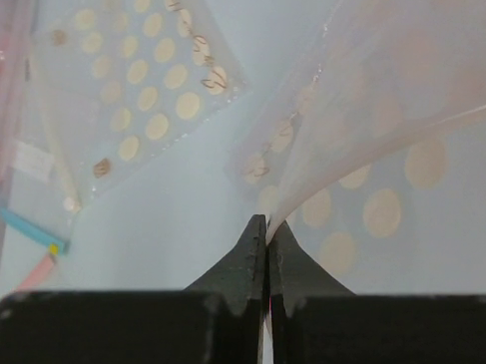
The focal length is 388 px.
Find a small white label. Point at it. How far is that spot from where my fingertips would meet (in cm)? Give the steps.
Where the fingertips would meet: pixel (264, 217), depth ≈ 14.9 cm
Small white label: pixel (33, 160), depth ≈ 48.3 cm
Forward = object depth − fingertip depth = 48.3 − 14.9 = 33.4 cm
Right of the fingertips ≈ -29.3 cm
Down from the fingertips ≈ -2.9 cm
Total distance = √(forward² + right² + down²) = √(33.4² + (-29.3)² + (-2.9)²) = 44.5 cm
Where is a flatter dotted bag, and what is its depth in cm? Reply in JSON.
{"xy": [139, 65], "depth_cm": 44.9}
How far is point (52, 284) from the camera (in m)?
0.434
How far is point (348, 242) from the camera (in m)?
0.318
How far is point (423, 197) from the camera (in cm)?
29.7
